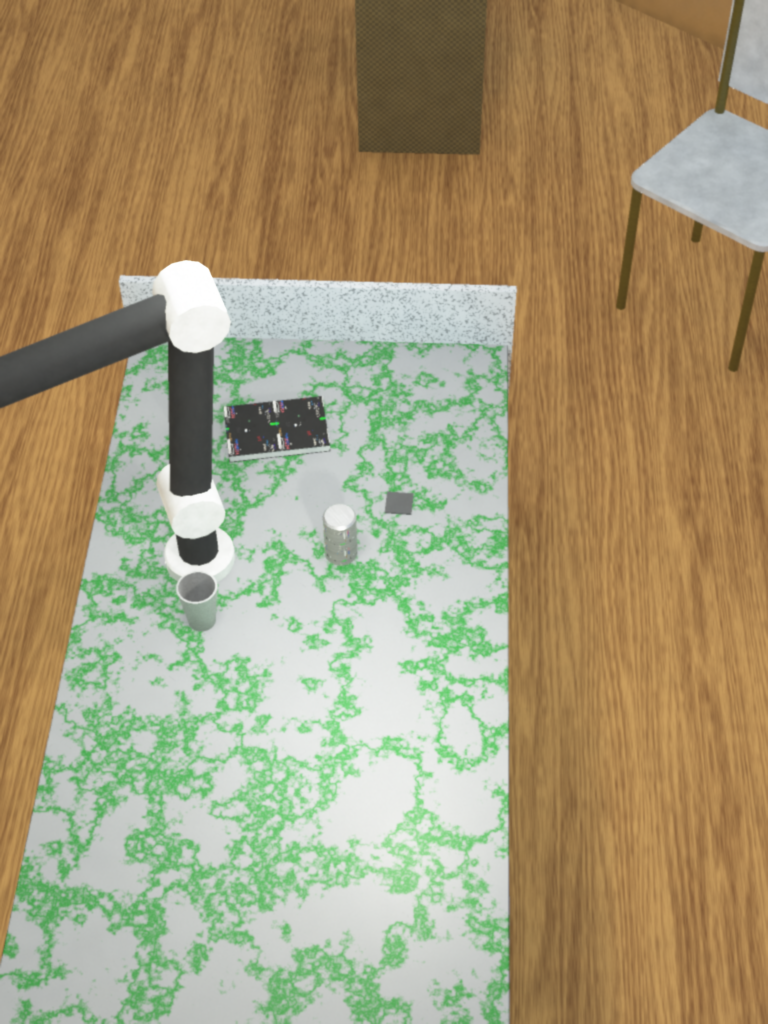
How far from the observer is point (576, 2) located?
18.142 ft

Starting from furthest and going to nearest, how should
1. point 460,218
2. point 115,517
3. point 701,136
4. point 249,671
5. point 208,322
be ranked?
point 460,218, point 701,136, point 115,517, point 249,671, point 208,322

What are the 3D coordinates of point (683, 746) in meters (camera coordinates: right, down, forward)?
(0.682, 0.534, 3.627)

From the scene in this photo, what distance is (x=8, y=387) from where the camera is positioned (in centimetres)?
265.4

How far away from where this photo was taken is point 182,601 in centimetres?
301.9

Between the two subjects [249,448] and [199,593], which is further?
[249,448]

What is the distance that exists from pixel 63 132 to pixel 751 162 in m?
2.19

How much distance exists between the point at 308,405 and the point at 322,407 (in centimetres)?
3.1

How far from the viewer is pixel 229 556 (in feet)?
10.40

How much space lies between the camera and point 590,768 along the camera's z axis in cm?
359.2

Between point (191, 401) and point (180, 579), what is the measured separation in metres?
0.40

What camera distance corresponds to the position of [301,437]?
3.39m

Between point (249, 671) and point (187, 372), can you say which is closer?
point (187, 372)

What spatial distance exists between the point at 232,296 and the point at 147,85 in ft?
6.59

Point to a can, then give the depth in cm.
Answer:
[340,534], 311.4 cm

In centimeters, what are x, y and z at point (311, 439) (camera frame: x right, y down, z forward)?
(-15.4, -15.4, 338.9)

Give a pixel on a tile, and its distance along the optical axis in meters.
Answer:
(399, 503), 3.293 meters

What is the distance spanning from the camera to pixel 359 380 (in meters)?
3.52

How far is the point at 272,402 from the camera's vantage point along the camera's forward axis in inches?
136.18
